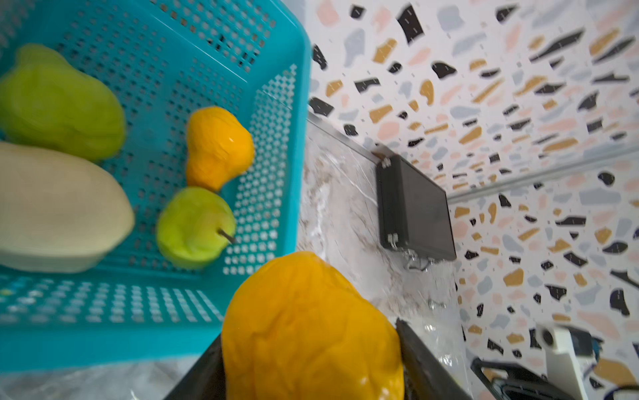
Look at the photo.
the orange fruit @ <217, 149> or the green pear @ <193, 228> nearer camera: The green pear.
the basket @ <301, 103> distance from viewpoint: 10 inches.
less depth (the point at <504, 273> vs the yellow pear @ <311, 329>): The yellow pear @ <311, 329>.
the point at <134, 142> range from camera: 9 inches.
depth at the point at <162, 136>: 10 inches.
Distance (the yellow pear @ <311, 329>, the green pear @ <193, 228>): 6 inches.
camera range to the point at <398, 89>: 17 inches.
